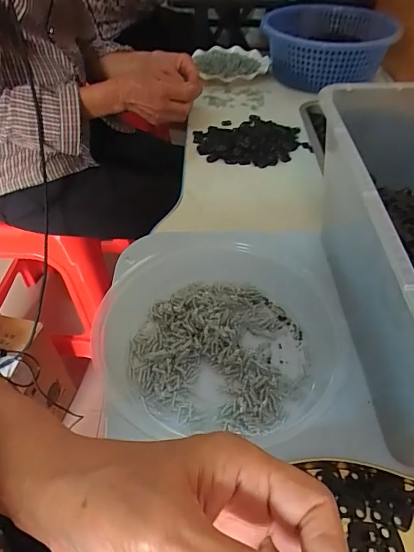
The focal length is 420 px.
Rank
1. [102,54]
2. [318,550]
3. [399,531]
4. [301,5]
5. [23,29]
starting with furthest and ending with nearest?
[301,5] > [102,54] > [23,29] > [399,531] > [318,550]

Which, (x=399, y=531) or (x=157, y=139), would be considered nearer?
(x=399, y=531)

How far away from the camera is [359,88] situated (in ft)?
1.176

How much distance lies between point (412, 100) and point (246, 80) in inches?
22.44

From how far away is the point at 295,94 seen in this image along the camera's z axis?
852 millimetres

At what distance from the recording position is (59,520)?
0.549 feet

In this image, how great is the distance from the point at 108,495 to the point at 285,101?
2.618 ft

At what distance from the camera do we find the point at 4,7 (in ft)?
2.008

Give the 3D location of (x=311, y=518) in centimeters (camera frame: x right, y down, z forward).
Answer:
(4.2, 9.7, 16.6)

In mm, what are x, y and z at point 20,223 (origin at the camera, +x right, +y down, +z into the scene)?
(-352, -98, 799)

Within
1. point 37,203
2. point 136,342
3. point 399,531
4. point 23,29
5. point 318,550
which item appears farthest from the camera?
point 37,203

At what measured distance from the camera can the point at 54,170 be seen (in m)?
0.782

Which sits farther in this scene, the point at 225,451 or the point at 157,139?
the point at 157,139

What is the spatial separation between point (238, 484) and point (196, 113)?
77.4cm

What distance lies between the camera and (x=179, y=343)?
1.131 feet

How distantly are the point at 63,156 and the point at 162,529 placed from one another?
0.736 metres

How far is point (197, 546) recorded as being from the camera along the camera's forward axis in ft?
0.480

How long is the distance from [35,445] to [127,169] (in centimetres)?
68.2

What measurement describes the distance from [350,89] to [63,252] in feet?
2.209

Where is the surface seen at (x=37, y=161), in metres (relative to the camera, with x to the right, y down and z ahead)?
(-0.298, -0.202, 0.746)

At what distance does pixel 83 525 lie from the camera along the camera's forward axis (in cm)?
15.8

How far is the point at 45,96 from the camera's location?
0.666m
